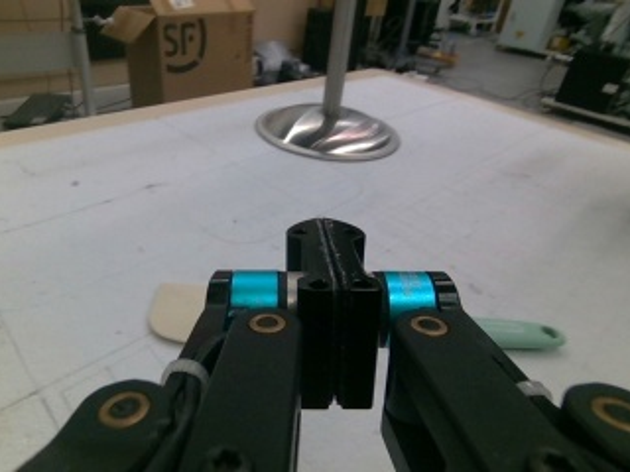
Please tell me whether the spot at (508, 168) or the spot at (315, 56) is farther from the camera. Tell me briefly.

The spot at (315, 56), it's more distant.

How far is the spot at (378, 252) from where the picture was taken? Tell me briefly.

I'd say 28 cm.

Depth-wise, which is further back, the spot at (581, 97) or the spot at (178, 179)? Tell me briefly.

I'd go with the spot at (581, 97).

Can you tell how far the spot at (378, 26) is from the camera? Tell me briefly.

About 348 cm.

How far back from the lens is the spot at (473, 93)? Tell me briefly.

That's 328 cm.

